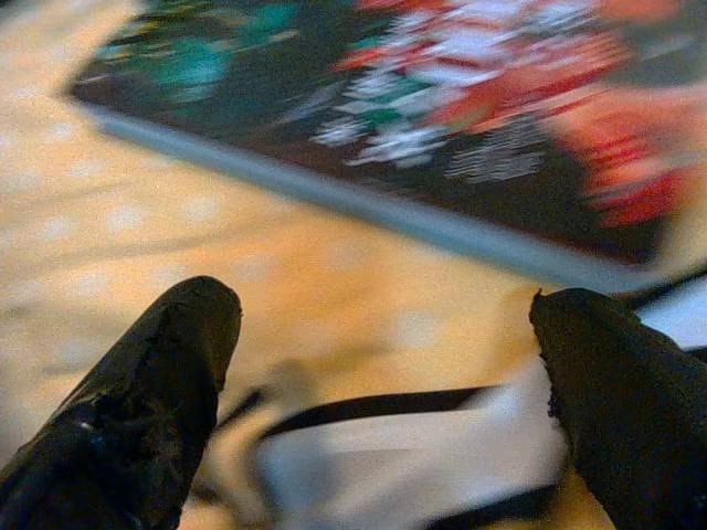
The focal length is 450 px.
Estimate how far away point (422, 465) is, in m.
0.102
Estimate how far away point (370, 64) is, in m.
0.139
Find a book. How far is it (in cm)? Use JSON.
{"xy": [512, 133], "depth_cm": 11.7}
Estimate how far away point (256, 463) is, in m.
0.115
